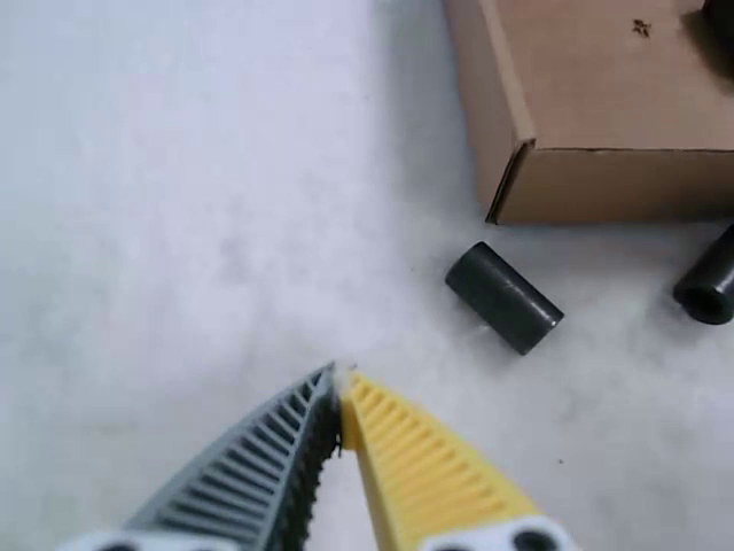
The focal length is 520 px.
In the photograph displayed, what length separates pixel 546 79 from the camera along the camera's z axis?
0.695 feet

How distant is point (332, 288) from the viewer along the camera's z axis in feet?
0.60

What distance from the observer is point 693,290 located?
168mm

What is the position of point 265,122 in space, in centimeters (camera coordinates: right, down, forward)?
(-4.3, -6.3, 21.5)

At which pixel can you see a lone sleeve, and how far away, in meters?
(505,296), 0.163 meters

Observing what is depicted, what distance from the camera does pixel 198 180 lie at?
204mm

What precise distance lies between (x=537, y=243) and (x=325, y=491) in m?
0.11

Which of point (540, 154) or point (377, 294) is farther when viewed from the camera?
point (377, 294)

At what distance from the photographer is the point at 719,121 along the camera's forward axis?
0.20m

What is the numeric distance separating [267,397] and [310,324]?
28 millimetres

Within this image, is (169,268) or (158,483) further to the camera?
(169,268)

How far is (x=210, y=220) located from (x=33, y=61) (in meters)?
0.13

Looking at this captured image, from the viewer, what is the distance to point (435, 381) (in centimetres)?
16.7

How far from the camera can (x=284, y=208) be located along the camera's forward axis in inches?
7.77

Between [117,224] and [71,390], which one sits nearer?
[71,390]

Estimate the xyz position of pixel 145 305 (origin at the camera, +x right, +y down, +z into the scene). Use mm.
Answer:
(-79, 11, 182)

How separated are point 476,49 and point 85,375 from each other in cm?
17.4

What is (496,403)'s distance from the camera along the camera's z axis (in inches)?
6.44
